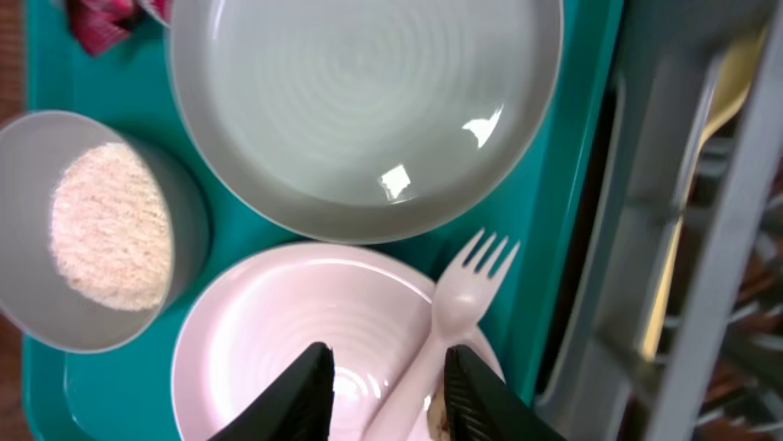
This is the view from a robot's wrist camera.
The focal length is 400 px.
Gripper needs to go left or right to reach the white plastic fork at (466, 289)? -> I'd say right.
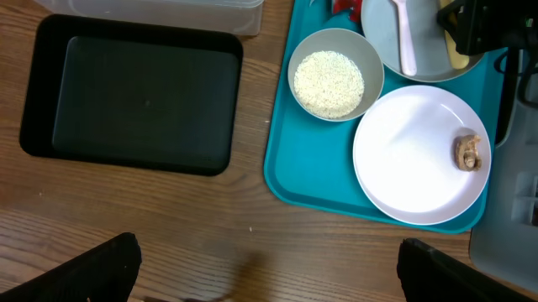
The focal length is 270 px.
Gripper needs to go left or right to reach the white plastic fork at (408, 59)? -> I'd say right.
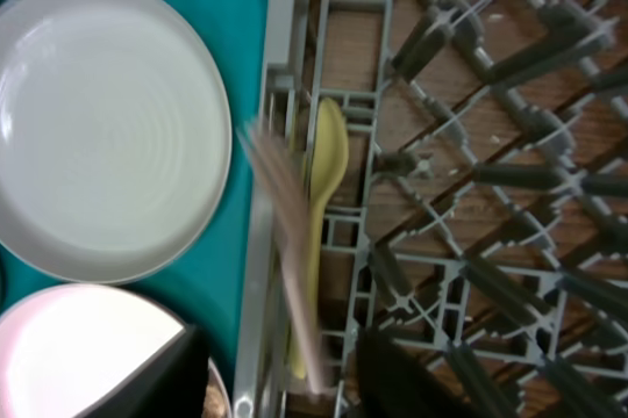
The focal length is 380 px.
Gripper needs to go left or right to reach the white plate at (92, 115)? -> I'd say left.
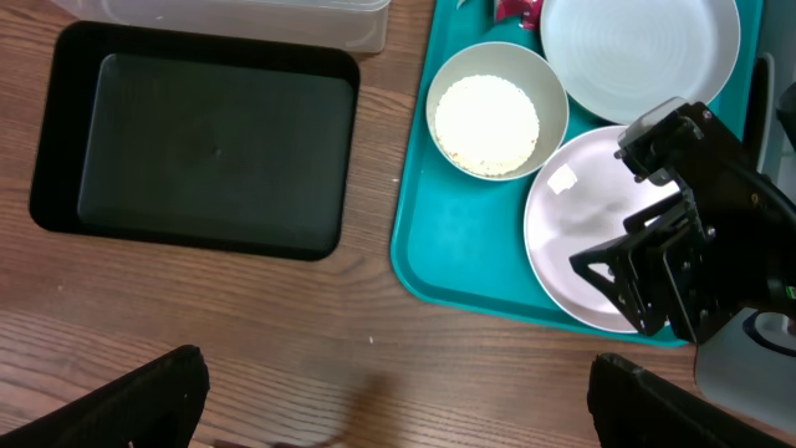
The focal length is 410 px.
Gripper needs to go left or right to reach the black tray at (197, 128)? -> I'd say left.
